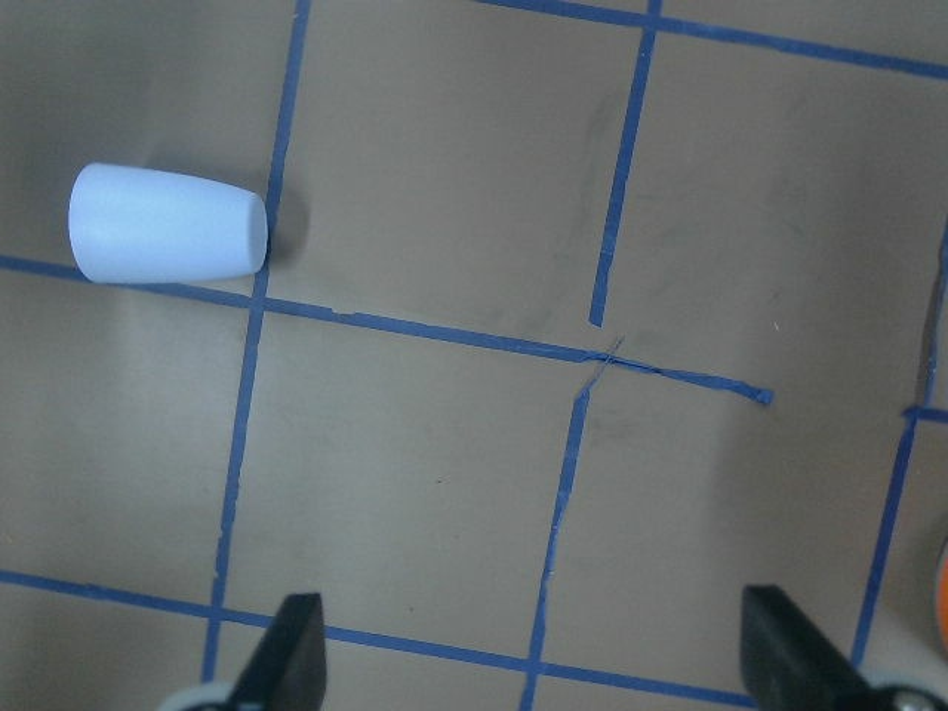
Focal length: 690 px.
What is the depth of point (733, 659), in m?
0.517
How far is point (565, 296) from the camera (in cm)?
49.4
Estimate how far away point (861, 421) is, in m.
0.498
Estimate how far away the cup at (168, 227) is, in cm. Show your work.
True span ≈ 7.1 cm
Edges: (168, 172), (168, 282)
Span in the image = 282 - 172 = 110 px
Depth = focal length * true span / span in the image = 690 * 7.1 / 110 = 44.5 cm
